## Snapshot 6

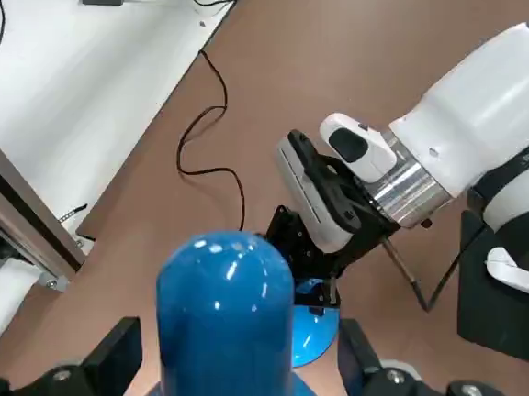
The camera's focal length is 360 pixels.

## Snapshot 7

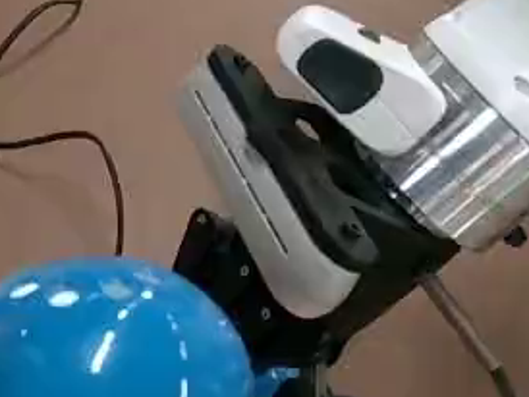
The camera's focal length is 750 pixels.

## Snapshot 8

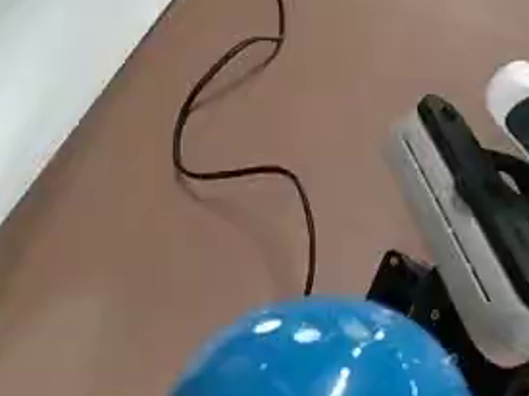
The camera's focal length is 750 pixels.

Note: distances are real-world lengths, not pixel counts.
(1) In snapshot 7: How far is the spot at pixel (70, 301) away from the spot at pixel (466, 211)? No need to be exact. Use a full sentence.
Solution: As the crow flies, the spot at pixel (70, 301) to the spot at pixel (466, 211) is 8 inches.
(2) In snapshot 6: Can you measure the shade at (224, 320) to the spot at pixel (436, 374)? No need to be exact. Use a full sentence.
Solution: The estimated distance from the spot at pixel (436, 374) to the shade at (224, 320) is 16 inches.
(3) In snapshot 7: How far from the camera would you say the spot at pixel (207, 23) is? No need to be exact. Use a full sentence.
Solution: From where the picture was taken, the spot at pixel (207, 23) is about 24 inches away.
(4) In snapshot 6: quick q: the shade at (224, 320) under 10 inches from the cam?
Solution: yes
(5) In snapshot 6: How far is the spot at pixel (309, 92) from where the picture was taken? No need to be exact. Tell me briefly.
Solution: The spot at pixel (309, 92) sits 27 inches from the camera.
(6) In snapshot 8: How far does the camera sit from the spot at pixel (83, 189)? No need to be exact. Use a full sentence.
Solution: The spot at pixel (83, 189) has a depth from the camera of 22 inches.
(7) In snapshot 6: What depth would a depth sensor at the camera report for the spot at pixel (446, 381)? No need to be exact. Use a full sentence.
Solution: The camera is separated from the spot at pixel (446, 381) by 16 inches.
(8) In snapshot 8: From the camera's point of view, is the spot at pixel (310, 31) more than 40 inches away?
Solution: no
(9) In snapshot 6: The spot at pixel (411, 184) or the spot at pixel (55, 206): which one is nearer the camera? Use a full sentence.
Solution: The spot at pixel (411, 184) and the spot at pixel (55, 206) differ in depth, and the closer of them is the spot at pixel (411, 184).
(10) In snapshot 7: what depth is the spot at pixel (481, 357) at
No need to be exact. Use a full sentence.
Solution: The spot at pixel (481, 357) has a depth from the camera of 12 inches.
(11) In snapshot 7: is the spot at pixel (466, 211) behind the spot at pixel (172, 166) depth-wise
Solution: no
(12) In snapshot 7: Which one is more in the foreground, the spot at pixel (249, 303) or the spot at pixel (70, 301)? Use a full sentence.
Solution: Depth-wise, of the spot at pixel (249, 303) and the spot at pixel (70, 301), the nearer is the spot at pixel (70, 301).
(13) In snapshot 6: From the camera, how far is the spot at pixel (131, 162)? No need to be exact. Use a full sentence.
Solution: Along the camera's viewing axis, the spot at pixel (131, 162) is 22 inches out.
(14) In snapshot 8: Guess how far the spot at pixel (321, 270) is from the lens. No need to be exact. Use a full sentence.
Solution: Seen from the camera, the spot at pixel (321, 270) lies at a depth of 20 inches.
